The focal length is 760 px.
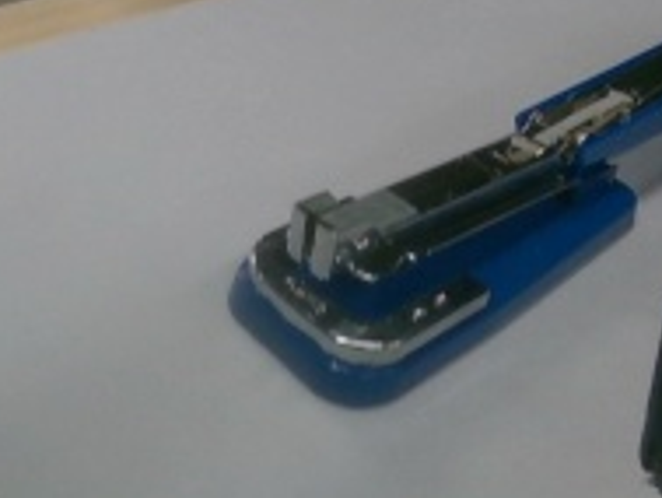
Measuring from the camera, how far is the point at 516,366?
0.207 m

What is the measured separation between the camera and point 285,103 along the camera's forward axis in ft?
0.998

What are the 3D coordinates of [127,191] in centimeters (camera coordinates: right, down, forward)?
(-6.8, -1.9, 25.0)

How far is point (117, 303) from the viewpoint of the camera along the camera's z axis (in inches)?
8.19

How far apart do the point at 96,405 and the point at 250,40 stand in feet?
0.701

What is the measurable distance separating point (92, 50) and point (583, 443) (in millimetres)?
250

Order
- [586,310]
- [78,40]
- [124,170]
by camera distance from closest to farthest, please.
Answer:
1. [586,310]
2. [124,170]
3. [78,40]

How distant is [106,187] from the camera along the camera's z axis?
25.0cm

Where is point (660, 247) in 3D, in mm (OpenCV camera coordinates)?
(102, 0, 256)

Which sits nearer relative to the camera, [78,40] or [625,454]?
[625,454]

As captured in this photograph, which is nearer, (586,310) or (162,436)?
(162,436)

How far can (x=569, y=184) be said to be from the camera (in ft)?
0.793

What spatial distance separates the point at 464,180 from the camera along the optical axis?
217mm

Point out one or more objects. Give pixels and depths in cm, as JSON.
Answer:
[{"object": "stapler", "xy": [495, 215], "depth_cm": 21.9}]

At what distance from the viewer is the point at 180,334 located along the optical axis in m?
0.201

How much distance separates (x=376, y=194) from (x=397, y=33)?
7.37 inches

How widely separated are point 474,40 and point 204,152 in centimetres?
15.6

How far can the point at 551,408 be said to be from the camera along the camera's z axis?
19.7 centimetres
